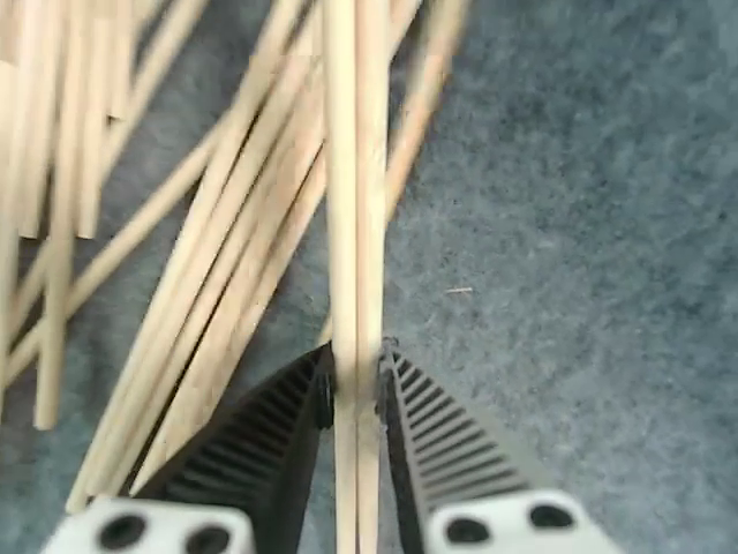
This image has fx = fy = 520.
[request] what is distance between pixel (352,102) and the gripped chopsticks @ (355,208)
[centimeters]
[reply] Best guess: 2.1 cm.
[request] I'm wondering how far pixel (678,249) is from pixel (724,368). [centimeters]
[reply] About 3.6 cm.
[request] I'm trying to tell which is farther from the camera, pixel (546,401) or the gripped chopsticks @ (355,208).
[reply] My answer is pixel (546,401).
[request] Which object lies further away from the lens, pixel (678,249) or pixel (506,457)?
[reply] Pixel (678,249) is the more distant one.
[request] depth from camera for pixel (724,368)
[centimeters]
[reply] That's 13.9 cm.
